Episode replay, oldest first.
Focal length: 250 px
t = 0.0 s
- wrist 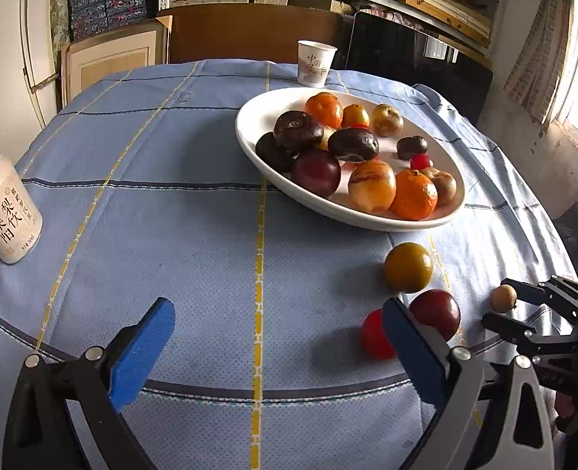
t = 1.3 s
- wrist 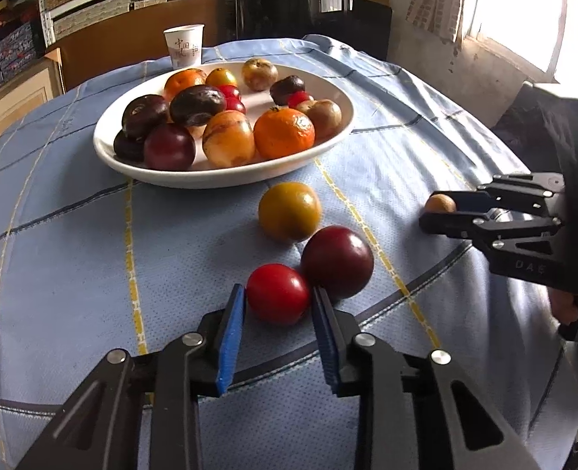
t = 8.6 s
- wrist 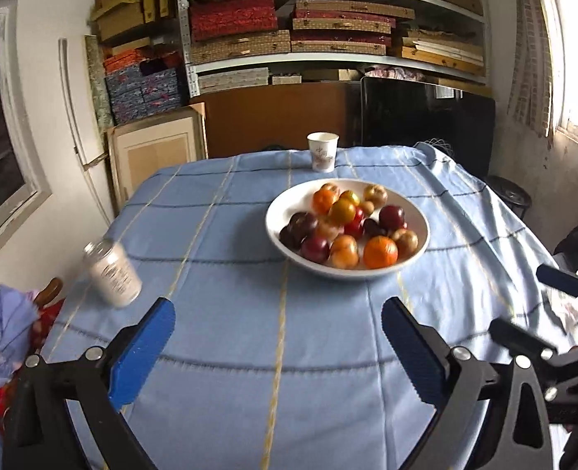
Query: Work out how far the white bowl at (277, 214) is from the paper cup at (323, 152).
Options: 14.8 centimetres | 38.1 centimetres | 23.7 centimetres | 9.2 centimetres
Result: 23.7 centimetres
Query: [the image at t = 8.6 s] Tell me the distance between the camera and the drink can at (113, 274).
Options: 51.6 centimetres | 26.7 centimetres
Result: 26.7 centimetres
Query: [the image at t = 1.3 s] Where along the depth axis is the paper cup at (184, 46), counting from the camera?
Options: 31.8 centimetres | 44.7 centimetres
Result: 31.8 centimetres
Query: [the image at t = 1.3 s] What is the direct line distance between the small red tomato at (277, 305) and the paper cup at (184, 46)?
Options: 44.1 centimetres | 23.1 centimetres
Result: 44.1 centimetres
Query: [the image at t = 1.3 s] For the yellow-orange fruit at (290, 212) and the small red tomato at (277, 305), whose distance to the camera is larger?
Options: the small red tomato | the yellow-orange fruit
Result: the yellow-orange fruit
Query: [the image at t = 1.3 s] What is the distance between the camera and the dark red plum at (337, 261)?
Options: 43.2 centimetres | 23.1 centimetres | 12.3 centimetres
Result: 12.3 centimetres
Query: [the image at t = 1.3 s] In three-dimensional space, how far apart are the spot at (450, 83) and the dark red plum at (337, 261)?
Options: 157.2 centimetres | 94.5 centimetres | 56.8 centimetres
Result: 157.2 centimetres
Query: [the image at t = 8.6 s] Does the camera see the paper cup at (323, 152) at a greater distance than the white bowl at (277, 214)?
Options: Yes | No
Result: Yes
